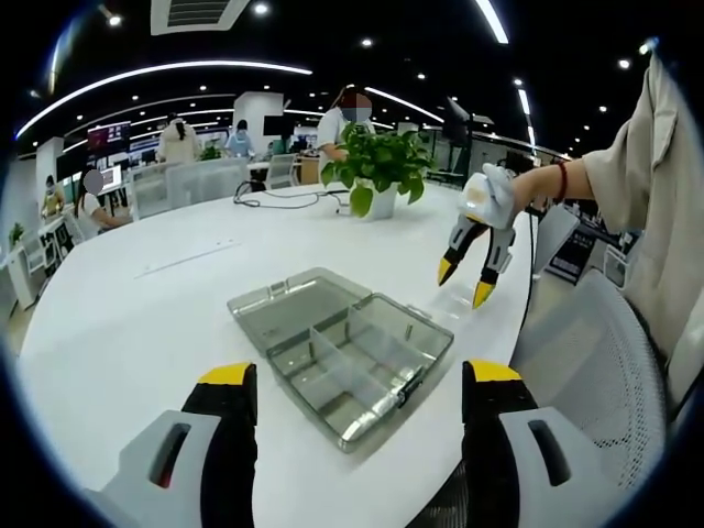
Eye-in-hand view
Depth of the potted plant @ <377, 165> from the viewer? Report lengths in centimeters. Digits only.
64.3

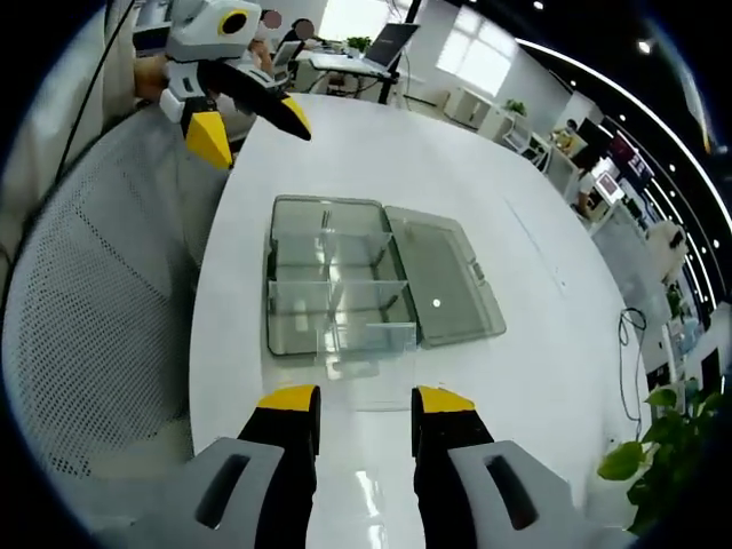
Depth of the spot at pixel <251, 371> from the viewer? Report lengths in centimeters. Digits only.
17.6

